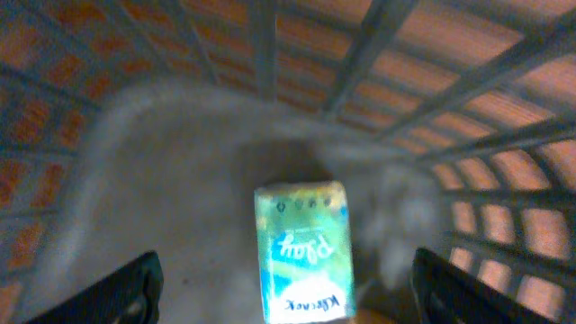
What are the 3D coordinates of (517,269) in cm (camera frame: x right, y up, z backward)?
(10.4, -4.9, -13.2)

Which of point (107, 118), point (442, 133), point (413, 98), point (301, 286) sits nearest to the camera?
point (413, 98)

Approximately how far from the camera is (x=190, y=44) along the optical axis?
5.56 inches

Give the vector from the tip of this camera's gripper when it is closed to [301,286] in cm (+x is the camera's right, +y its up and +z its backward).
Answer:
(0.7, -3.6, -6.9)

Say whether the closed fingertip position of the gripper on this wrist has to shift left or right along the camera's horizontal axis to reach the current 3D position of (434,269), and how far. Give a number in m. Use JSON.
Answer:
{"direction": "right", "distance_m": 0.040}

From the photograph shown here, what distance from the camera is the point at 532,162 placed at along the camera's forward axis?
0.371 ft

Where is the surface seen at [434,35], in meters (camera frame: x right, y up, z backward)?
(0.038, 0.034, -0.077)

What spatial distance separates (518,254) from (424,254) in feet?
0.265

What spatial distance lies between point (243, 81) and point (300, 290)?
123mm

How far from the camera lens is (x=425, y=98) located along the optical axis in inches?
4.44

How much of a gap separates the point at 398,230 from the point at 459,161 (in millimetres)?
63

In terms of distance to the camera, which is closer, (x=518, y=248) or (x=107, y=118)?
(x=518, y=248)

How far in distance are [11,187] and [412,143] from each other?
21.8cm

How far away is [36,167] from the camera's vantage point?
162 mm

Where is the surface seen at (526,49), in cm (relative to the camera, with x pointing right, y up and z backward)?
(5.8, 2.8, -7.1)

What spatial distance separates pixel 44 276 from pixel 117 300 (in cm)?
15.8

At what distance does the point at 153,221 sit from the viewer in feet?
0.624

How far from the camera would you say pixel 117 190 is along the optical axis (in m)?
0.190

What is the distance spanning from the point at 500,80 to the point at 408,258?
138 millimetres

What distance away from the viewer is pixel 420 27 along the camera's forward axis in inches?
2.99

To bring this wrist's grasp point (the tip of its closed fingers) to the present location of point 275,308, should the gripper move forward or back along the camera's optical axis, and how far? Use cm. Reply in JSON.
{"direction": "forward", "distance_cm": 7.1}

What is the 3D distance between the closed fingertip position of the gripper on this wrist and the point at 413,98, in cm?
8.0

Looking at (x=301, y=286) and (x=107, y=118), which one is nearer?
(x=301, y=286)

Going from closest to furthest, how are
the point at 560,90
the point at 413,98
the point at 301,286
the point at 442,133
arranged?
the point at 560,90, the point at 413,98, the point at 442,133, the point at 301,286

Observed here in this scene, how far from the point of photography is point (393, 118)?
0.142 m

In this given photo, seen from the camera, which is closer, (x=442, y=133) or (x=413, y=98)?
(x=413, y=98)

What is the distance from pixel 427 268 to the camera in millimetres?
82
